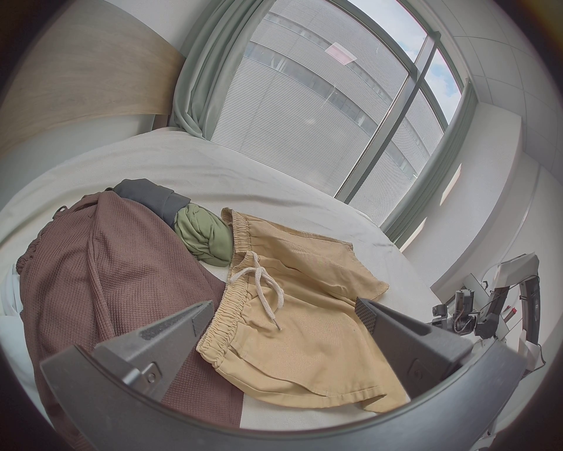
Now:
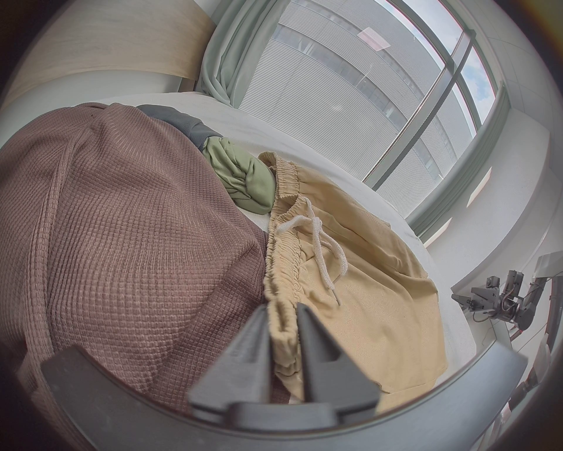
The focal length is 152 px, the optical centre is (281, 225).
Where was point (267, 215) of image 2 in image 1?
[228, 266]
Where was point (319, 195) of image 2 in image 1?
[267, 245]
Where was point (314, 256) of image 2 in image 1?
[257, 296]
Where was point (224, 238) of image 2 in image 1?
[193, 300]
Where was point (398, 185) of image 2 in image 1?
[370, 194]
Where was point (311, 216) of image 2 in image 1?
[257, 266]
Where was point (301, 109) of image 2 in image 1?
[271, 134]
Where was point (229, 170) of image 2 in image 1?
[195, 239]
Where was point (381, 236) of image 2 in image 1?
[322, 271]
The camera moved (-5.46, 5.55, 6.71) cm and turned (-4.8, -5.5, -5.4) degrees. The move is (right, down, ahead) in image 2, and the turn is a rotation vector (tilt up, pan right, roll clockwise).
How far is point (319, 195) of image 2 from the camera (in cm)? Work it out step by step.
Match in image 1: (267, 245)
Lens distortion: small
Corrected for the turn = (267, 245) rotated by (4.8, 5.5, 5.4) degrees = (280, 231)
Shift in x = 280 - 319 = -39 px
Pixels from centre = 280 - 281 = -1 px
Depth = (focal length * move right - pixels from centre * move ahead) / shift = (152 * (-5.46) - (-1) * 6.71) / (-39) = (-829.92 - (-6.71)) / (-39) = -823.21 / (-39) = 21.1 cm
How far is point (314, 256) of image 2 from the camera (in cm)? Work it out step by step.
Match in image 1: (257, 296)
Lens distortion: small
Corrected for the turn = (257, 296) rotated by (4.8, 5.5, 5.4) degrees = (267, 279)
Shift in x = 267 - 314 = -47 px
Pixels from centre = 267 - 281 = -14 px
Depth = (focal length * move right - pixels from centre * move ahead) / shift = (152 * (-5.46) - (-14) * 6.71) / (-47) = (-829.92 - (-93.94)) / (-47) = -735.98 / (-47) = 15.7 cm
